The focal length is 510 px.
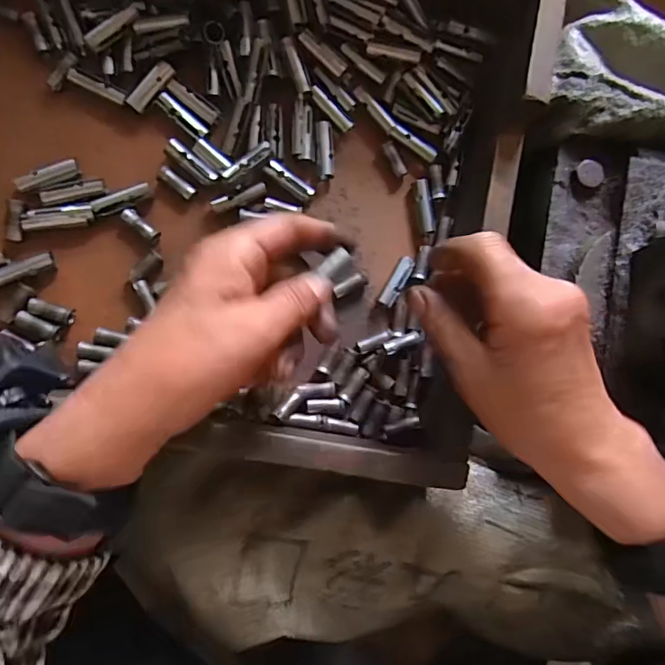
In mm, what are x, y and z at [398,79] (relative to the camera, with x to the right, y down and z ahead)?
(46, -173, 351)

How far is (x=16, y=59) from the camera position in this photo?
318 millimetres

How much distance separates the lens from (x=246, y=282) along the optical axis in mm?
229

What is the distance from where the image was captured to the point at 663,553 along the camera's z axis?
0.742ft

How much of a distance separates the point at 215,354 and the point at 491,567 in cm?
24.5

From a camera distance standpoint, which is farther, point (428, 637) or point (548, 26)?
point (428, 637)

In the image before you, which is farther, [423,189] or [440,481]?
[423,189]

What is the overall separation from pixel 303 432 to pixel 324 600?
113 mm

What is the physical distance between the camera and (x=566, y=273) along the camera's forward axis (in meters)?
0.335

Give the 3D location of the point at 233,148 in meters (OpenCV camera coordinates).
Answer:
(-0.064, -0.119, 0.330)

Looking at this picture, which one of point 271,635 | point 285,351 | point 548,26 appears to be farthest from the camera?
point 271,635

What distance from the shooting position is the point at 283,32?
1.093 feet

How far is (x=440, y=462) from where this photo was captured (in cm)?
29.8

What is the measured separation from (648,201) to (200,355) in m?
0.299

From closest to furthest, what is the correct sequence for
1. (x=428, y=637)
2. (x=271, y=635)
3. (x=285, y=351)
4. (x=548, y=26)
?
(x=285, y=351)
(x=548, y=26)
(x=271, y=635)
(x=428, y=637)

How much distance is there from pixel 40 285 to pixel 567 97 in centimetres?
35.8

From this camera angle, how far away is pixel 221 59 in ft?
1.076

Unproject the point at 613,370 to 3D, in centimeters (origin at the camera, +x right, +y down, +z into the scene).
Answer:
(17.6, 2.4, 32.0)

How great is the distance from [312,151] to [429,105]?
0.085 m

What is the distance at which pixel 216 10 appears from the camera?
31.1 cm

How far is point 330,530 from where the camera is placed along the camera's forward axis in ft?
1.110

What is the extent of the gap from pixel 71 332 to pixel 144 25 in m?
0.196
